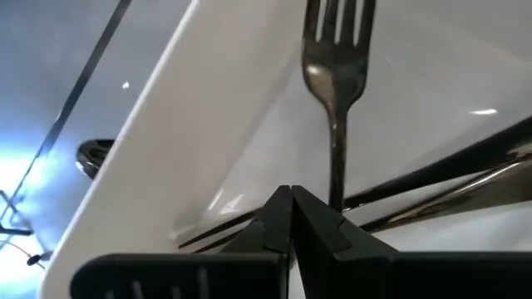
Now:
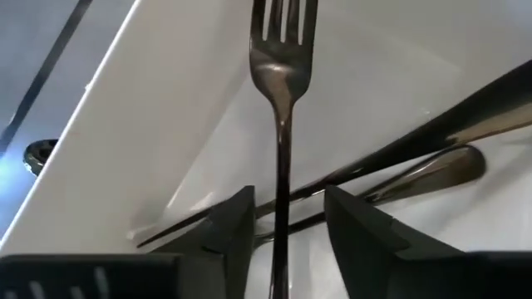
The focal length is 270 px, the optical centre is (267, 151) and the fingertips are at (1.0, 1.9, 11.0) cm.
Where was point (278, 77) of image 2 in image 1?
[333, 80]
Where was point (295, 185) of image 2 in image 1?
[348, 190]
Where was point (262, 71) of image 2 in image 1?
[315, 74]
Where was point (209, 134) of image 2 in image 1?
[251, 135]
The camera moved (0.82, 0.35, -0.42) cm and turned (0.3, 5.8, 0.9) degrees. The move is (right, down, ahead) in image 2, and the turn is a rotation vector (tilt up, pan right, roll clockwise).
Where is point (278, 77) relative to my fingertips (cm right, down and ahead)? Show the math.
In image 1: (333, 80)
Lens distortion: small
Without the rotation = (333, 80) rotated by (-0.3, -5.8, -0.9) degrees = (303, 82)
Parallax in x = 303 - 278 = 25 px
Pixels from centre = 303 - 267 = 36 px
Depth = (focal length * move right - pixels from centre * move ahead) / parallax = (270 * 0.82 - 36 * (-0.42)) / 25 = (221.4 - (-15.12)) / 25 = 236.52 / 25 = 9.5 cm
Right of the camera = (x - centre x) * depth / focal length = (278 - 267) * 9.5 / 270 = 0.4 cm
Down from the camera = (y - centre y) * depth / focal length = (77 - 151) * 9.5 / 270 = -2.6 cm
From the fingertips = (right, down, depth) - fingertips = (0.4, -2.6, 9.5) - (1.0, 1.9, 11.0) = (-0.6, -4.5, -1.5) cm
If I closed now, would that point be between the fingertips? no
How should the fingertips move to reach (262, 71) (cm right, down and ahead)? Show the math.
In image 1: (315, 74)
Lens distortion: small
Without the rotation = (315, 74) rotated by (-0.3, -5.8, -0.9) degrees = (286, 76)
Parallax in x = 286 - 262 = 24 px
Pixels from centre = 286 - 267 = 19 px
Depth = (focal length * move right - pixels from centre * move ahead) / parallax = (270 * 0.82 - 19 * (-0.42)) / 24 = (221.4 - (-7.98)) / 24 = 229.38 / 24 = 9.6 cm
Right of the camera = (x - centre x) * depth / focal length = (262 - 267) * 9.6 / 270 = -0.2 cm
Down from the camera = (y - centre y) * depth / focal length = (71 - 151) * 9.6 / 270 = -2.8 cm
From the fingertips = (right, down, depth) - fingertips = (-0.2, -2.8, 9.6) - (1.0, 1.9, 11.0) = (-1.2, -4.7, -1.4) cm
If I closed now, would that point be between the fingertips? no
